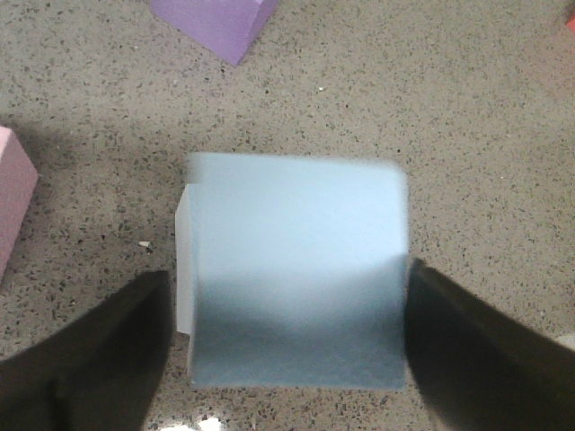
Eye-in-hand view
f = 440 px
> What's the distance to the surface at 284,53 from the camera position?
11.3 in
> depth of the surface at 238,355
4.1 in
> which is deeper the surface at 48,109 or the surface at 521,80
The surface at 521,80
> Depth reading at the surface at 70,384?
2.6 in
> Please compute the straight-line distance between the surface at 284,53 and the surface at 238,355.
8.8 in
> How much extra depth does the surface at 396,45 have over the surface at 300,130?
1.7 in
